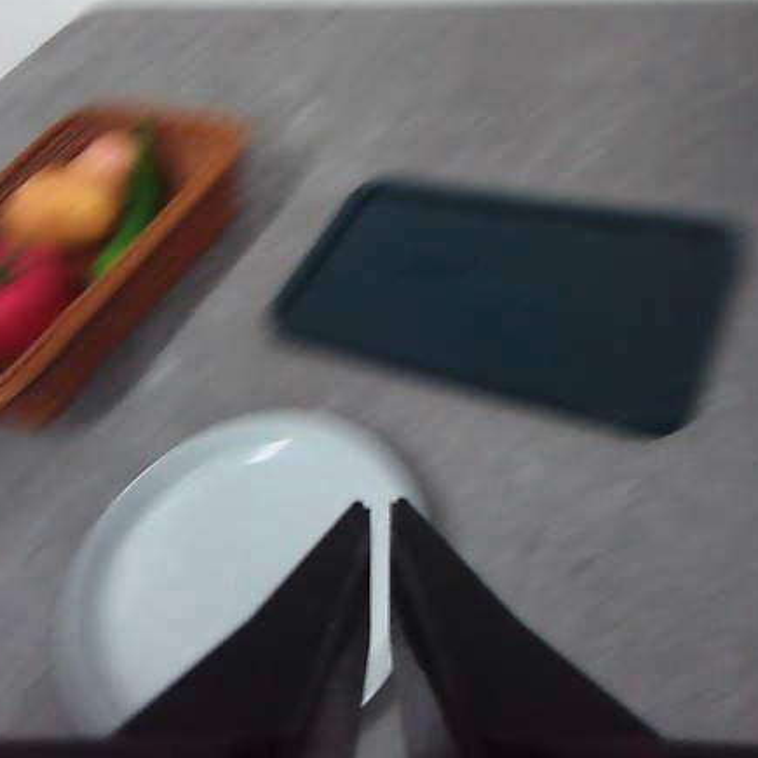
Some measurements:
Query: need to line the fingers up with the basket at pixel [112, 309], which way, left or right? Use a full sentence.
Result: In this image, the basket at pixel [112, 309] sits on the gripper's left.
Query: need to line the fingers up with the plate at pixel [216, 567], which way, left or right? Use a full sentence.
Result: In this image, the plate at pixel [216, 567] sits on the gripper's left.
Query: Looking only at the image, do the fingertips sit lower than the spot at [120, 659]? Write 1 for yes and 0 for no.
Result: 0.
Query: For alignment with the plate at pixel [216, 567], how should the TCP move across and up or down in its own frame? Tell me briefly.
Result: Shift 8.3 cm left and 18.7 cm down.
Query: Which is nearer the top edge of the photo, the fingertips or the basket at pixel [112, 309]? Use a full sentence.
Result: The basket at pixel [112, 309] is closer to the top edge than the fingertips.
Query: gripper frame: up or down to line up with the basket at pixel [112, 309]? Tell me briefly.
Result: Move the gripper down.
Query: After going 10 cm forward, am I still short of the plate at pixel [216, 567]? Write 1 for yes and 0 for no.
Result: 1
